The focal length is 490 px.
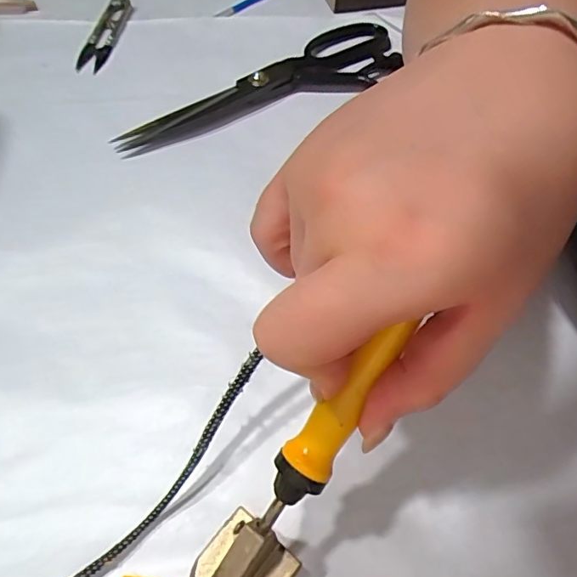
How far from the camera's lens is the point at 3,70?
0.382m

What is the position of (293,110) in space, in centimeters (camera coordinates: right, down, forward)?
(0.4, -14.0, 38.4)

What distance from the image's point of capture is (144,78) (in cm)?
38.2

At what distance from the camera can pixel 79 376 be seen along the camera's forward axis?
0.256 meters

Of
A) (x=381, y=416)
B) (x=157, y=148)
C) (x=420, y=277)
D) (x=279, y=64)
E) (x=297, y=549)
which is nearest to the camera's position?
(x=420, y=277)

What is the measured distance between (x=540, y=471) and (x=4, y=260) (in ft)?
1.037

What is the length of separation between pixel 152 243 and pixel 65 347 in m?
0.080

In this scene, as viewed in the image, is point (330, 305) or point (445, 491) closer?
point (330, 305)

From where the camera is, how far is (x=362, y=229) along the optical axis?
0.419 feet

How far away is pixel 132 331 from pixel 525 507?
0.708 feet

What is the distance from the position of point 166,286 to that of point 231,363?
6.3 cm

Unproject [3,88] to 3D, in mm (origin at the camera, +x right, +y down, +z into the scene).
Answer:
(-219, -153, 376)

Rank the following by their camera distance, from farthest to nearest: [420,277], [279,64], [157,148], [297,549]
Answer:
[279,64] → [157,148] → [297,549] → [420,277]

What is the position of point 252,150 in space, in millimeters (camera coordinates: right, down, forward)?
(-27, -103, 366)

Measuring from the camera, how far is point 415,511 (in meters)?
0.226

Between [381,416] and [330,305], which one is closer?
[330,305]

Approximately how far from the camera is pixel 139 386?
25.2cm

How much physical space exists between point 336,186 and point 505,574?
0.192 m

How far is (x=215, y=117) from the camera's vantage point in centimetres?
35.8

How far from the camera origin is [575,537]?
8.76 inches

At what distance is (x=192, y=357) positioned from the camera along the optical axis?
0.264 m

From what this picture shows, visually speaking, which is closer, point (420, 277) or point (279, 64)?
point (420, 277)
